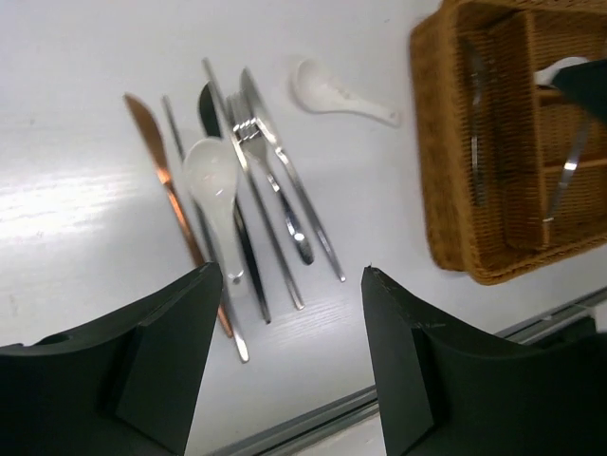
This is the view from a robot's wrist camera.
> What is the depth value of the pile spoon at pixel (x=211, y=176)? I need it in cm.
around 29.8 cm
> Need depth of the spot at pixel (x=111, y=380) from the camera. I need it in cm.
around 6.8 cm
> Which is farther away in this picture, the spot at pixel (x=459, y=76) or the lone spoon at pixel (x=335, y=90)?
the spot at pixel (x=459, y=76)
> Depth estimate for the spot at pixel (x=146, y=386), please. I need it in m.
around 0.083 m
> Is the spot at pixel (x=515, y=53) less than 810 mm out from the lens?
yes
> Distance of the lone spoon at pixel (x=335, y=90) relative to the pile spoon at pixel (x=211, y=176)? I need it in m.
around 0.147 m
